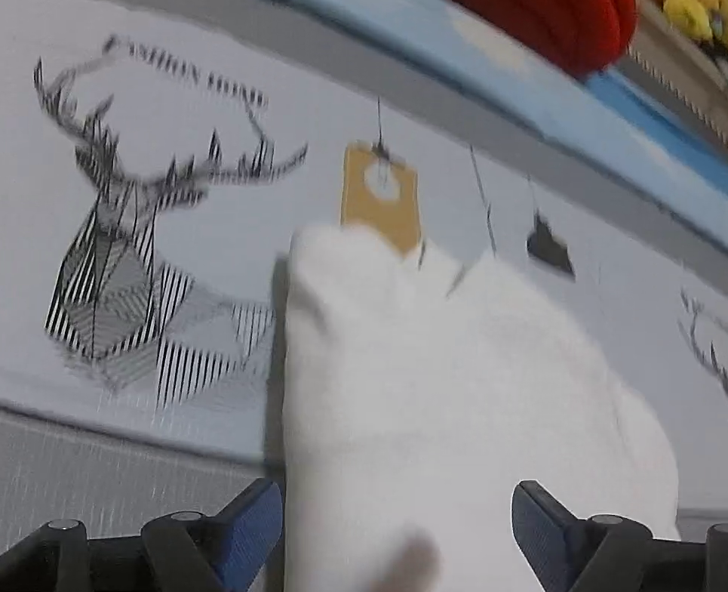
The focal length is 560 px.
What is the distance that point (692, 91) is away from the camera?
1264 millimetres

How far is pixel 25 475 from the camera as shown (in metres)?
0.18

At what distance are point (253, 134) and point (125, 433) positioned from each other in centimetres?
21.9

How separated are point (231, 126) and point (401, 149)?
5.69 inches

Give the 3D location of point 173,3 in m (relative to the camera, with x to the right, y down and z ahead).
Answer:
(-0.160, -0.245, 0.404)

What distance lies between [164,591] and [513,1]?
30.69 inches

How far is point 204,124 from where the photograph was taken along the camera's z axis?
13.46 inches

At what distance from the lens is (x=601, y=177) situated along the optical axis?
24.96 inches

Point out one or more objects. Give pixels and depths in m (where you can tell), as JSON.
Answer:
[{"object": "white garment", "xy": [454, 395]}, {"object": "deer-print bed sheet", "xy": [1, 214], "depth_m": 0.237}]

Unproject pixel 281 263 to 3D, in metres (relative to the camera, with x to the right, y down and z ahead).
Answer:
(-0.046, -0.018, 0.311)

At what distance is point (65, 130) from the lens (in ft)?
0.93

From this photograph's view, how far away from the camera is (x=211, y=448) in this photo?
23.1cm

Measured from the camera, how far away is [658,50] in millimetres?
1189

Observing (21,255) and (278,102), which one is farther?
(278,102)

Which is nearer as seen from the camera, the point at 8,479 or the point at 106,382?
the point at 8,479

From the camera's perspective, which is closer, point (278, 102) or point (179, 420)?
point (179, 420)

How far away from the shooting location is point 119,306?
9.70 inches

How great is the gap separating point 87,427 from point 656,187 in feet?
2.40
